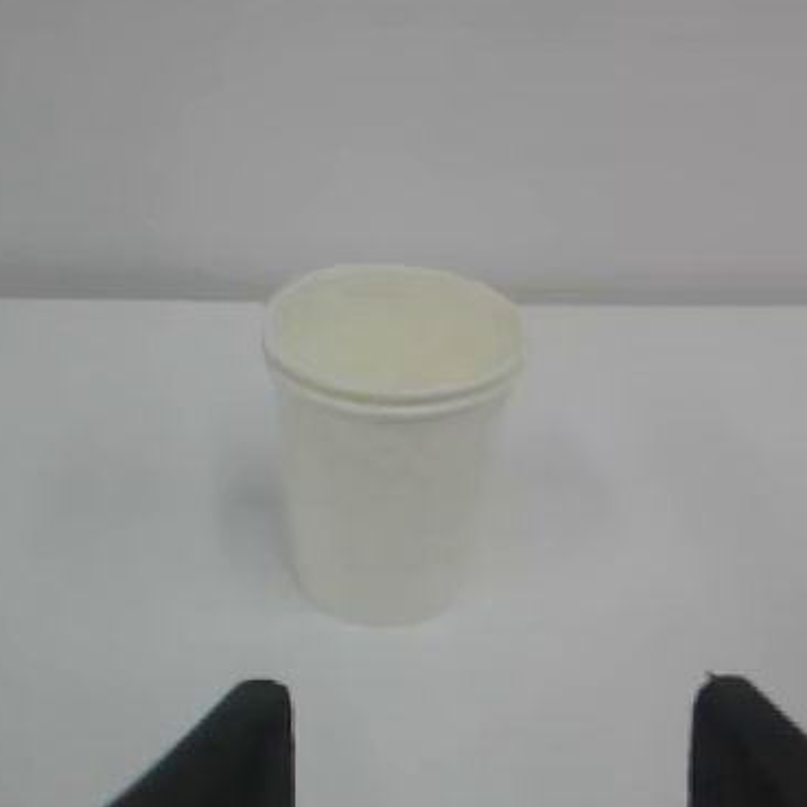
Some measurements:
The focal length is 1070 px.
Looking down the gripper's axis, the fingertips are behind the cup by 7.7 in.
The side offset from the fingertips to the cup works out to 1.0 in to the left.
